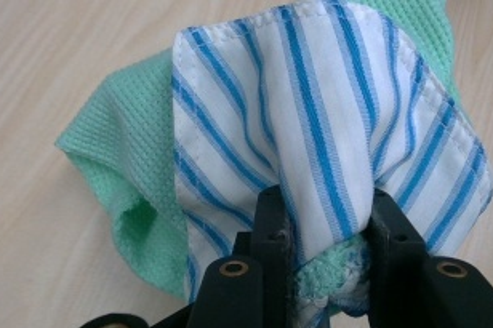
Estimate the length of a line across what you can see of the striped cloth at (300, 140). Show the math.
Physical size ≈ 8.4 cm
Edges: (175, 163), (462, 112)
Size in the image = √((462 − 175)² + (163 − 112)²) = 291 px
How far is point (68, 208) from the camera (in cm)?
16.1
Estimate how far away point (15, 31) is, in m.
0.18
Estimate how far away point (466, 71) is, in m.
0.21
